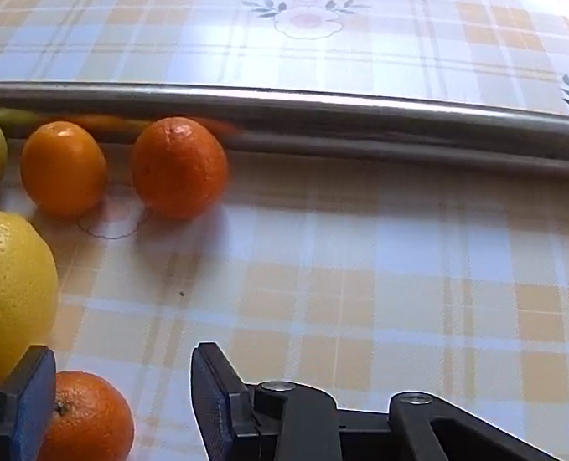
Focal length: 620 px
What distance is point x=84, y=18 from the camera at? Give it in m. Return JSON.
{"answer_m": 0.354}
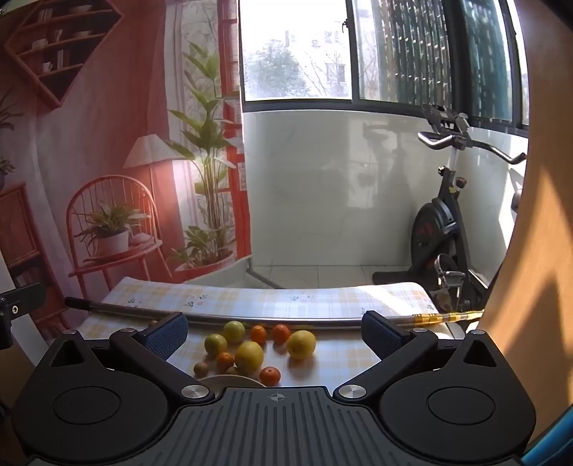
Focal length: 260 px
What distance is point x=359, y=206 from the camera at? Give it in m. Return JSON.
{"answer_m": 1.569}
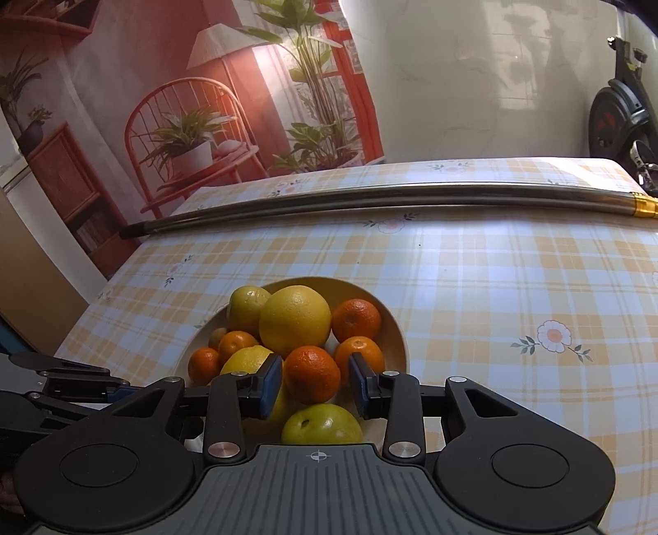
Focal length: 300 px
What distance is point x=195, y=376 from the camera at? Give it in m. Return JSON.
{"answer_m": 0.238}
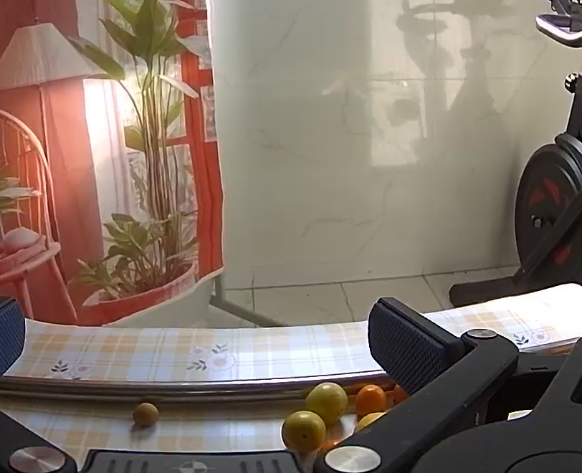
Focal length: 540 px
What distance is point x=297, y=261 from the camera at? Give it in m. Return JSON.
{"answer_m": 1.795}
